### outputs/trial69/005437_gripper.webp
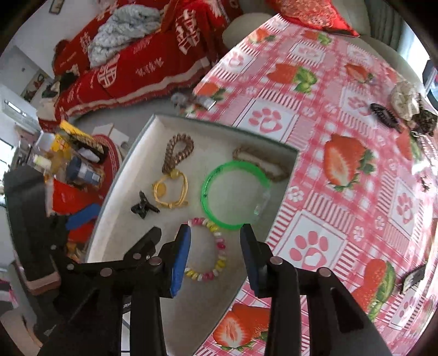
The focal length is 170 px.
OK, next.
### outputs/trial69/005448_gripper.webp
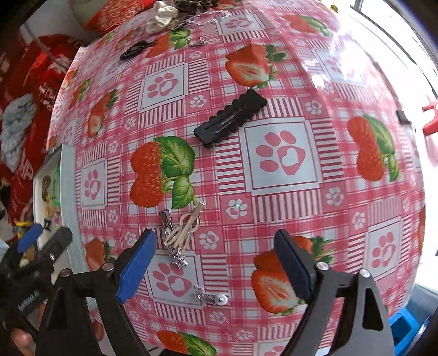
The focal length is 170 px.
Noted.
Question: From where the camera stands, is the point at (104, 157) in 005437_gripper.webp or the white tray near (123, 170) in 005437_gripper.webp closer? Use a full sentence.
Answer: When the point at (104, 157) in 005437_gripper.webp and the white tray near (123, 170) in 005437_gripper.webp are compared by distance to the camera, the closer is the white tray near (123, 170) in 005437_gripper.webp.

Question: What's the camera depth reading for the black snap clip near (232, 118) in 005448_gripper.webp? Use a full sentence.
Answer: The black snap clip near (232, 118) in 005448_gripper.webp lies at roughly 15.8 centimeters from the camera.

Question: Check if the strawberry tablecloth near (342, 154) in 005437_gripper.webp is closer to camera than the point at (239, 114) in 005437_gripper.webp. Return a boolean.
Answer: True

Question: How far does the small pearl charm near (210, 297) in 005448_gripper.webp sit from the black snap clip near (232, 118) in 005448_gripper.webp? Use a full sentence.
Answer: Going straight from the black snap clip near (232, 118) in 005448_gripper.webp to the small pearl charm near (210, 297) in 005448_gripper.webp covers 18.7 centimeters.

